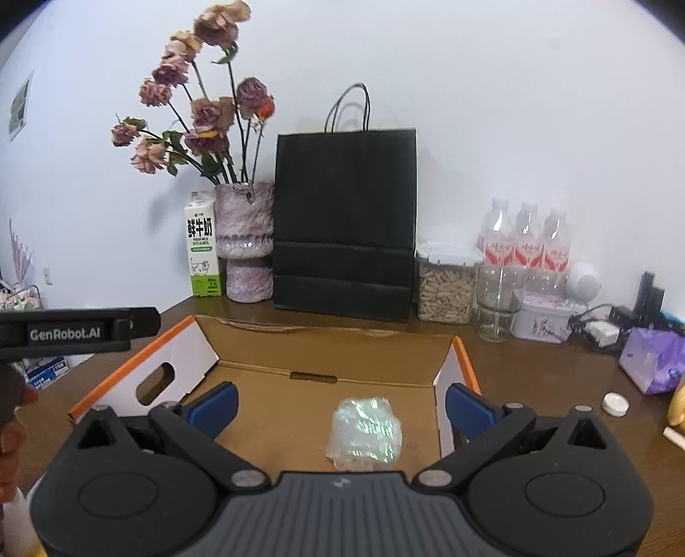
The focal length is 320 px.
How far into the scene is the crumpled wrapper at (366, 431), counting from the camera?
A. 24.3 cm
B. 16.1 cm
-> A. 24.3 cm
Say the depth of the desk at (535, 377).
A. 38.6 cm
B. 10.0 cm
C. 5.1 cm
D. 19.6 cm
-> A. 38.6 cm
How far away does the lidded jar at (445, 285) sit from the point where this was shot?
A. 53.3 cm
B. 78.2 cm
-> A. 53.3 cm
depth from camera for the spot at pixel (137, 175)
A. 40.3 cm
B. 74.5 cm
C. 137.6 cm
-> B. 74.5 cm
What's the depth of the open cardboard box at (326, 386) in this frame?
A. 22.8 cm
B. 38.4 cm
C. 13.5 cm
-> B. 38.4 cm
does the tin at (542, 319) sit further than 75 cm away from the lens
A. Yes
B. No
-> B. No
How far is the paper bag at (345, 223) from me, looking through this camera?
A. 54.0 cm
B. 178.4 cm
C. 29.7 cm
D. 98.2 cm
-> A. 54.0 cm
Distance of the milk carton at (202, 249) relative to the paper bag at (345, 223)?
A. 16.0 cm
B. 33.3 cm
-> B. 33.3 cm
